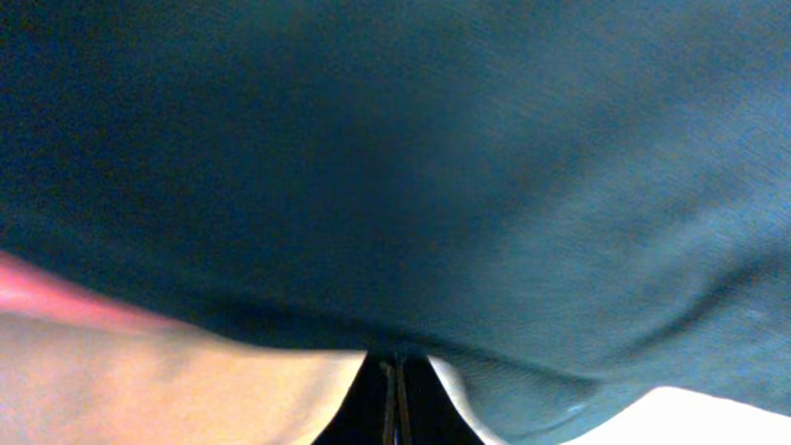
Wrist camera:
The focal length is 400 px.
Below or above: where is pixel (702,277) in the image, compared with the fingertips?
above
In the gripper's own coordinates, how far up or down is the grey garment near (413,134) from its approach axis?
5.4 cm up
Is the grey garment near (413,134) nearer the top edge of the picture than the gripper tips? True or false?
true
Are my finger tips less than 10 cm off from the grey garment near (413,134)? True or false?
true
